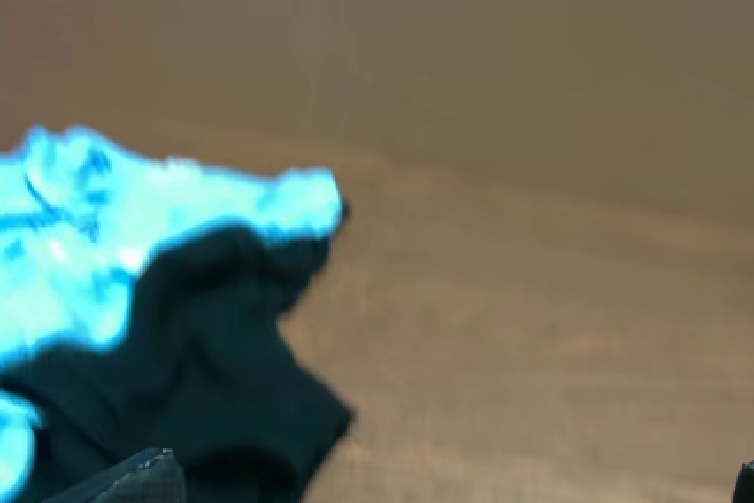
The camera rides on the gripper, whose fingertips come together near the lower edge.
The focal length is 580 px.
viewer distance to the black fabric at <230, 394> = 27.9 cm
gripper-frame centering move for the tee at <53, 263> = left: 21.8 cm, then down: 5.4 cm
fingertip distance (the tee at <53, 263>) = 30.4 cm
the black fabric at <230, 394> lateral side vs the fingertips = left
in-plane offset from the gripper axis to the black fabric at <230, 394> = left: 11.2 cm, then down: 10.0 cm
